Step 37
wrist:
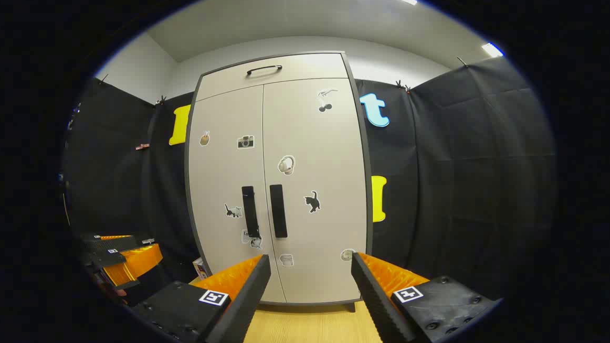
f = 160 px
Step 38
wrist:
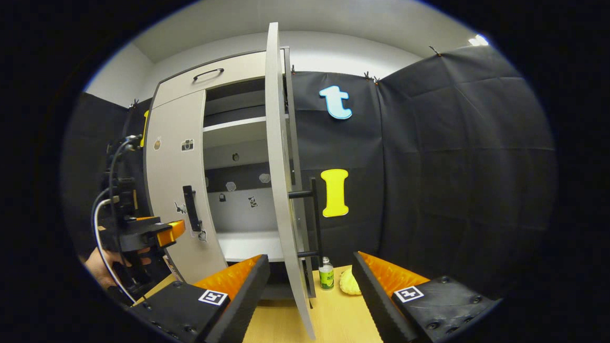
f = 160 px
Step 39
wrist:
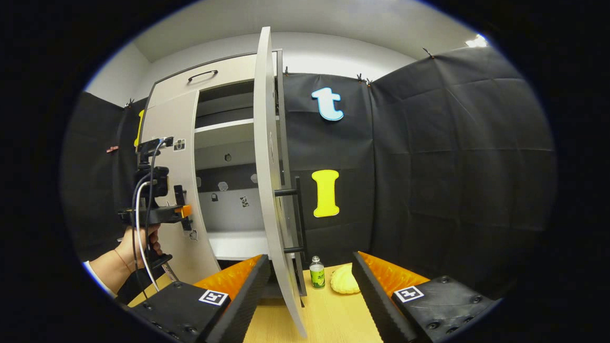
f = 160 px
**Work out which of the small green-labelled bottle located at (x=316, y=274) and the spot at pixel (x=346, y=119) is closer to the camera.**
the small green-labelled bottle located at (x=316, y=274)

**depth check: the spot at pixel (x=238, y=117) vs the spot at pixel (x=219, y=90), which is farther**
the spot at pixel (x=238, y=117)

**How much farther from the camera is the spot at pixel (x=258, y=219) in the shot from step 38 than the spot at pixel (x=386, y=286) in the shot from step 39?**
58.9 centimetres

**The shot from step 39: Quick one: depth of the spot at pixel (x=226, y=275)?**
8.0 centimetres

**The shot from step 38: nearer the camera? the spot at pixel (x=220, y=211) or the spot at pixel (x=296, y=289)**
the spot at pixel (x=296, y=289)

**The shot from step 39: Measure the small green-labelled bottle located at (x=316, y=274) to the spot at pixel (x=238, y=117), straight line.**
80.7 centimetres

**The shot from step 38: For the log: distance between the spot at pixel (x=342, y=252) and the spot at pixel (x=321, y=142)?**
76.0 centimetres

